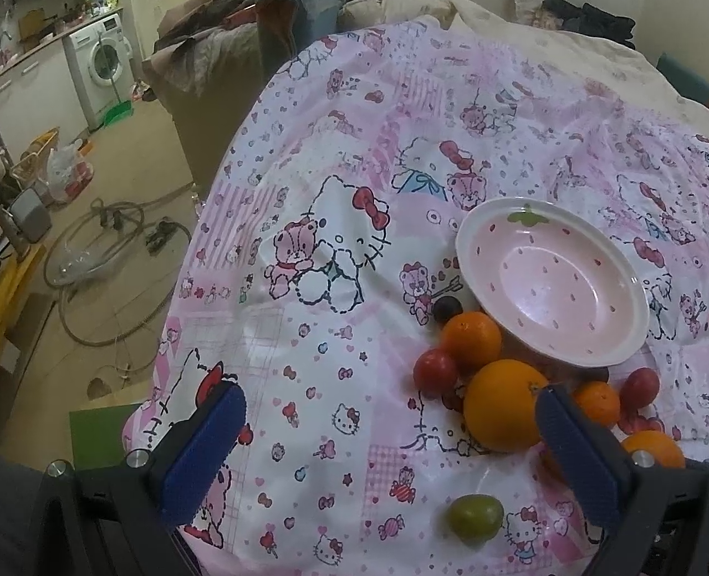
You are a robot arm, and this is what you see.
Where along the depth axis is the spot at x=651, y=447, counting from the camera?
~0.135 metres
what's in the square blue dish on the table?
the dish is round and pink, and it's empty
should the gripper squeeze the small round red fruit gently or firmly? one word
gently
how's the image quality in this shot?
it's a bit soft and grainy, but the main objects are easy to make out.
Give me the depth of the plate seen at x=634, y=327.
~0.221 metres
